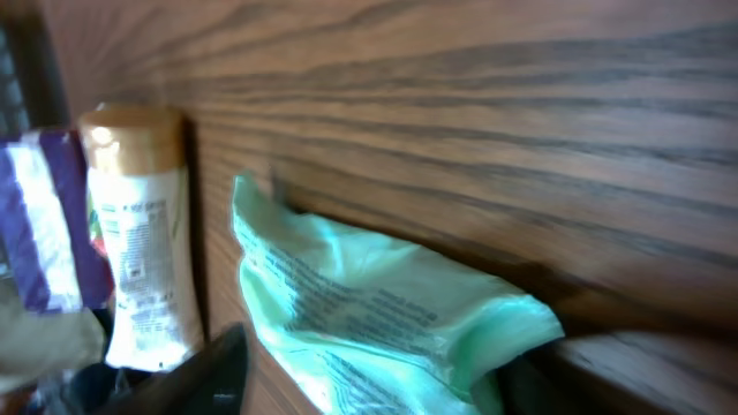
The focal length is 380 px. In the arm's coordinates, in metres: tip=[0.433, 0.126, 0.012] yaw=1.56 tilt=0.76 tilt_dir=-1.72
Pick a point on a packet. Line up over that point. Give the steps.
Packet: at (381, 311)
Going straight down, the gripper lands at: (364, 342)
Error right in the picture ≈ 0.001 m
Error up in the picture ≈ 0.007 m
Picture right, in the arm's axes = (cos(yaw), sin(yaw)) = (cos(1.56), sin(1.56)) = (0.011, 1.000)
Picture up, in the arm's axes = (-sin(yaw), cos(yaw)) = (-1.000, 0.011)
Move = error right × picture right + error up × picture up = 0.001 × (0.011, 1.000) + 0.007 × (-1.000, 0.011) = (-0.007, 0.001) m
New position = tip + move = (0.433, 0.126) + (-0.007, 0.001) = (0.426, 0.127) m
Length of the move = √((-0.007)² + 0.001²) = 0.007 m
Already lined up (within 0.02 m)? 0.007 < 0.02, so yes
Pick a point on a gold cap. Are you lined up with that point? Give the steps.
Gold cap: at (136, 138)
Going straight down, the gripper lands at: (364, 342)
Error right in the picture ≈ -0.157 m
Error up in the picture ≈ 0.033 m
Picture right, in the arm's axes = (cos(yaw), sin(yaw)) = (cos(1.56), sin(1.56)) = (0.011, 1.000)
Picture up, in the arm's axes = (-sin(yaw), cos(yaw)) = (-1.000, 0.011)
Move = error right × picture right + error up × picture up = -0.157 × (0.011, 1.000) + 0.033 × (-1.000, 0.011) = (-0.035, -0.157) m
New position = tip + move = (0.433, 0.126) + (-0.035, -0.157) = (0.398, -0.031) m
Length of the move = √((-0.035)² + (-0.157)²) = 0.161 m
Lined up (within 0.02 m)? 0.161 ≥ 0.02, so no
